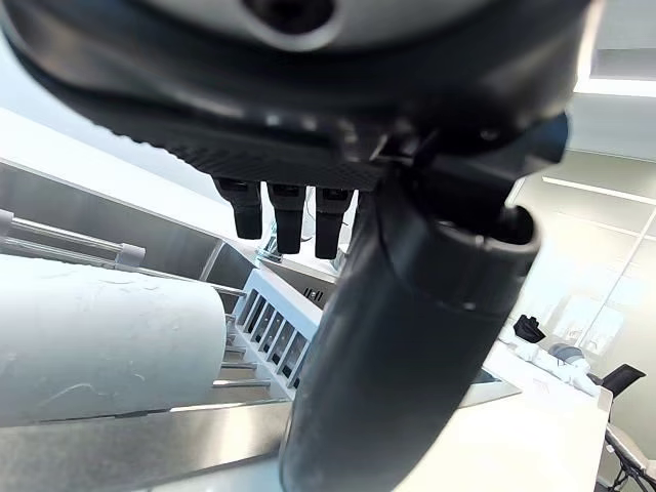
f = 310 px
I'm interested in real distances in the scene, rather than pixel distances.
Measured point to point, point (237, 439) and point (528, 55) are 13 cm apart.
The 3D distance between point (402, 422) and point (323, 374) comes to 2 cm.
Measured in 3D, the distance from point (311, 461) to point (242, 305) is 34 cm.
Between point (237, 439) and point (528, 55), the one that comes first in depth is point (528, 55).
In this image, the depth of point (82, 425) is roughly 10 cm.
Point (242, 305) has a depth from the camera of 40 cm.
